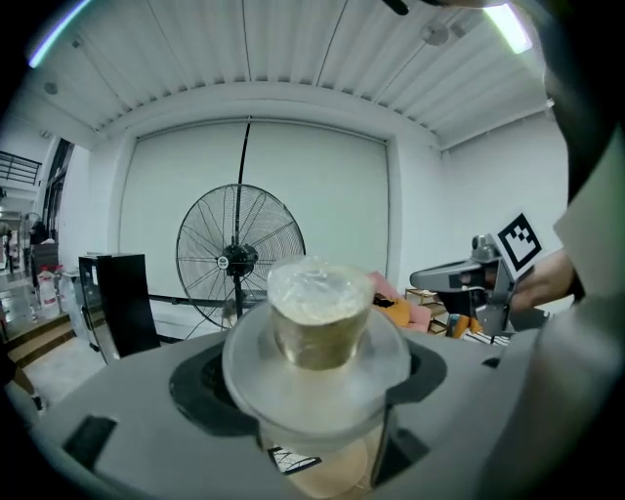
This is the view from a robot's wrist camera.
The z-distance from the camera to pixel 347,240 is 169 cm.
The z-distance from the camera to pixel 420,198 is 161 cm.
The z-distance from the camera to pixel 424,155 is 160 cm.
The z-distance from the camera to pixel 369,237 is 174 cm.
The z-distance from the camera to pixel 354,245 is 171 cm.
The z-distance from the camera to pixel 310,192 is 156 cm.
